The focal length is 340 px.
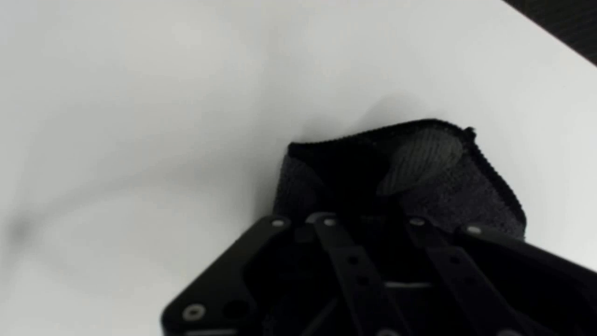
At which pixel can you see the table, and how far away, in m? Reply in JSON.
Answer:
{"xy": [140, 94], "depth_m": 0.173}

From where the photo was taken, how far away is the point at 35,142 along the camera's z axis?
167 millimetres

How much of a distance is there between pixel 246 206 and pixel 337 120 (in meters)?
0.065

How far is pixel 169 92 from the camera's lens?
174mm

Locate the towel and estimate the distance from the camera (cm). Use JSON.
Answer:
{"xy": [452, 201], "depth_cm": 15.6}

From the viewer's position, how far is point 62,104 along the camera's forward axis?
170 mm

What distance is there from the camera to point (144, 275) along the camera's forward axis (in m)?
0.164

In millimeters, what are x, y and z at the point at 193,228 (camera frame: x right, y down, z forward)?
(-52, 29, 168)

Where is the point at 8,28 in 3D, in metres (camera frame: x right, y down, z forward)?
(-0.146, -0.070, 0.171)

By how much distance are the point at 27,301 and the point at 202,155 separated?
0.104 meters

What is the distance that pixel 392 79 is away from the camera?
18.5 cm

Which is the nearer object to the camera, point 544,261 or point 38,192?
point 544,261

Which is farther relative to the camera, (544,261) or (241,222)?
(241,222)

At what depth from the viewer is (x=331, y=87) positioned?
0.181 m

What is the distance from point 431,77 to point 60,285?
8.38 inches

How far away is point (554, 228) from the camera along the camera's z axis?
18.2 cm

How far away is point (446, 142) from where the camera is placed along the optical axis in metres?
0.157

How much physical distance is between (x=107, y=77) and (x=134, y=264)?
0.094m

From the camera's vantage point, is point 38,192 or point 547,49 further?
point 547,49
